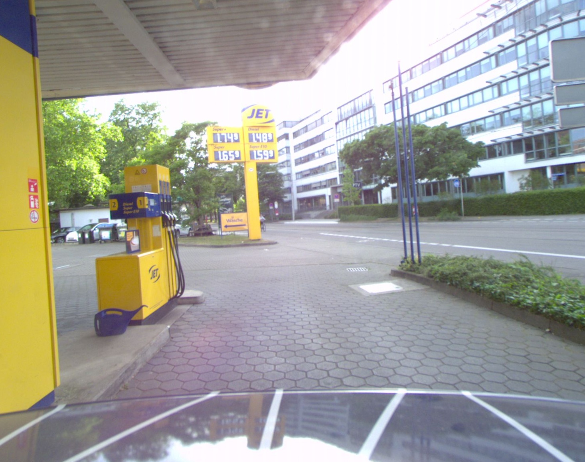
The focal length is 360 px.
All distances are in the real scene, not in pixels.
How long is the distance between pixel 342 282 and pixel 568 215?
24499mm

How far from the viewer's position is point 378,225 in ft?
102

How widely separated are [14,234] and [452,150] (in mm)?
32637

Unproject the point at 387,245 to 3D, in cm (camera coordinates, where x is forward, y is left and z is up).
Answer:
(1711, -438, -65)

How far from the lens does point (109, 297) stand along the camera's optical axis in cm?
459

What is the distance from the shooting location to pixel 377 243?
18434 millimetres

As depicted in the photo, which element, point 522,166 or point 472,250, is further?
point 522,166

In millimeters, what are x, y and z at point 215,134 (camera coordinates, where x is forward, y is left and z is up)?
(19772, 4316, 5375)

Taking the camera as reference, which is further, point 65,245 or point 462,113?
point 462,113

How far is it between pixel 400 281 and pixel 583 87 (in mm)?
4825

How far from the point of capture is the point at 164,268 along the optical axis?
5.71m

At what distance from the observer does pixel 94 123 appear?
3466 cm

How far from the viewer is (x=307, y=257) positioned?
14.0 meters

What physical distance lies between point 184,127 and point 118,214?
73.3 feet

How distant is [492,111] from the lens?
125ft

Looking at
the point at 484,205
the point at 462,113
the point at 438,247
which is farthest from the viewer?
the point at 462,113

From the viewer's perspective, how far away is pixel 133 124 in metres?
57.8

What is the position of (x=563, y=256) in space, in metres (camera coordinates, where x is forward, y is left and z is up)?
(11.07, -7.97, -0.72)

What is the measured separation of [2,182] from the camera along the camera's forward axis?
2.35m

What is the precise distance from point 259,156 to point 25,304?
745 inches

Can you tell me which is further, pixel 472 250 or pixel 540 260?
pixel 472 250

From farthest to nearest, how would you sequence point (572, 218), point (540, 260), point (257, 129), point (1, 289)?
point (572, 218)
point (257, 129)
point (540, 260)
point (1, 289)

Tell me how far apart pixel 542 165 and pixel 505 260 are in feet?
96.7
